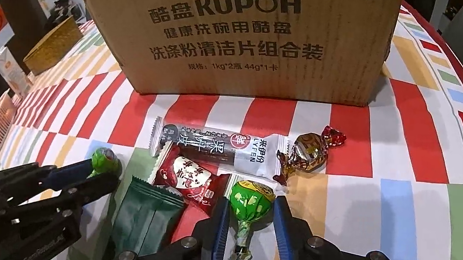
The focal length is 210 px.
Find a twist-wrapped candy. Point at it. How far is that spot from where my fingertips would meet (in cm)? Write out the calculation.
Where the fingertips would meet: pixel (252, 203), depth ≈ 12.9 cm
Twist-wrapped candy: pixel (308, 153), depth ≈ 13.1 cm
Forward = object depth - fingertip depth = 13.1 - 12.9 = 0.2 cm
Right of the fingertips ≈ 3.5 cm
Down from the fingertips ≈ -3.2 cm
Straight-line distance = √(forward² + right² + down²) = √(0.2² + 3.5² + (-3.2)²) = 4.7 cm
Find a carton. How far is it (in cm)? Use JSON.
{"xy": [262, 3], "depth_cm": 10.3}
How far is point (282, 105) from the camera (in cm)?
17.4
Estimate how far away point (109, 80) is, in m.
0.242
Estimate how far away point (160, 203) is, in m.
0.133
